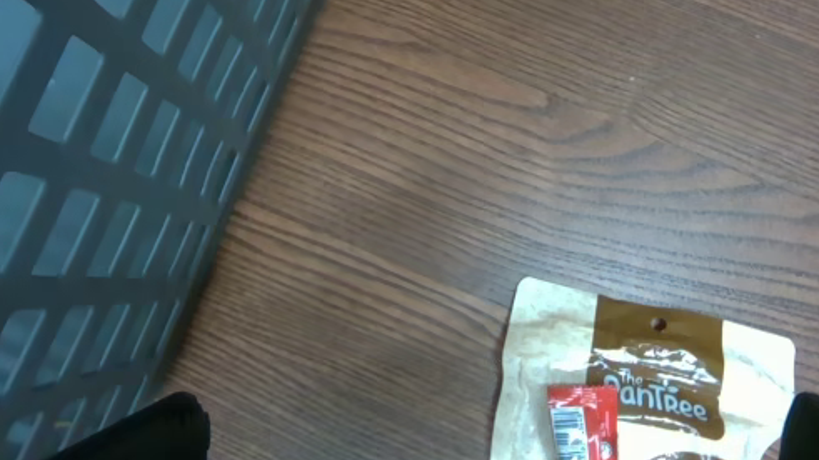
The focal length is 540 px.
**Question:** Would moving the gripper to the right take it away from the snack bag @ (701, 372)?
**Answer:** No

**Question:** Horizontally in the image, which side of the red stick pack @ (581, 404) is the gripper on?
**Answer:** Left

